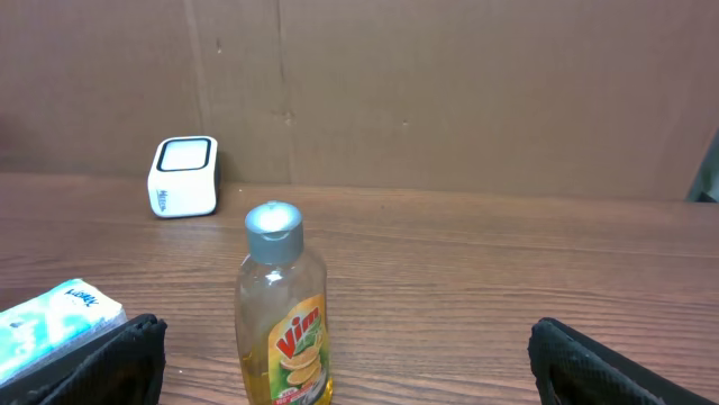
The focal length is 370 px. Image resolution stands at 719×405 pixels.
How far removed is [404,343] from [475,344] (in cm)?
6.3

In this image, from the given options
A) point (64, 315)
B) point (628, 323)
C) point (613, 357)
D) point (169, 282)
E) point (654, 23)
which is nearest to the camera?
point (613, 357)

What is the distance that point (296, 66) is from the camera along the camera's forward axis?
0.56m

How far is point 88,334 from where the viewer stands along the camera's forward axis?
0.648 ft

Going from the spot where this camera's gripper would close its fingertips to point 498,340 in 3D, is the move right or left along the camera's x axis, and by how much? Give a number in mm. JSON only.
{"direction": "right", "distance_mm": 129}

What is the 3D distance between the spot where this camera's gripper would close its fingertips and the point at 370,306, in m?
0.28

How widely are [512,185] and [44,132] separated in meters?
0.84

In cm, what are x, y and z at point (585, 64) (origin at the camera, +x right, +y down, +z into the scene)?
(33.1, -19.6, 52.0)

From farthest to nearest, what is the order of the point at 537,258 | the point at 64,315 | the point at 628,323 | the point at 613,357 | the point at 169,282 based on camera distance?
the point at 537,258, the point at 169,282, the point at 628,323, the point at 64,315, the point at 613,357

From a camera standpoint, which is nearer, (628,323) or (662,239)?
(628,323)

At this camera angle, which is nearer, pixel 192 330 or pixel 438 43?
pixel 192 330

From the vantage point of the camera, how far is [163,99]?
23.89 inches

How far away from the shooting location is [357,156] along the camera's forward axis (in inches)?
24.29

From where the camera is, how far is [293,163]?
24.96 inches

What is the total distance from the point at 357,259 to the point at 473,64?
1.095 feet

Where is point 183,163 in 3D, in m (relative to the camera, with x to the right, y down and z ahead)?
(-0.254, -0.055, 0.534)

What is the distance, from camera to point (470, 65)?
537 mm

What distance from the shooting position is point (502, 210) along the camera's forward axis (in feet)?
1.84

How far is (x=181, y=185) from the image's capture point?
50.9 centimetres

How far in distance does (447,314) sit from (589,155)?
1.319 ft

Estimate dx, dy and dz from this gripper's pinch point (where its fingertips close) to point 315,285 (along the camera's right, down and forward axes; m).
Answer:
(-0.024, 0.015, 0.121)

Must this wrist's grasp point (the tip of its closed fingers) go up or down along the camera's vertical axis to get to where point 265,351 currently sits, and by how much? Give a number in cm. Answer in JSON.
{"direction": "down", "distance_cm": 5.4}

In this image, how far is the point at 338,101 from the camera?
1.902 feet

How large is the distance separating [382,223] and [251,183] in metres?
0.26

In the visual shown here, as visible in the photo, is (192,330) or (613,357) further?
(192,330)

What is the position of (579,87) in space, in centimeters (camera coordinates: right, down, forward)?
(33.0, -16.8, 53.4)

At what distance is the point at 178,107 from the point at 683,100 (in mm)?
784
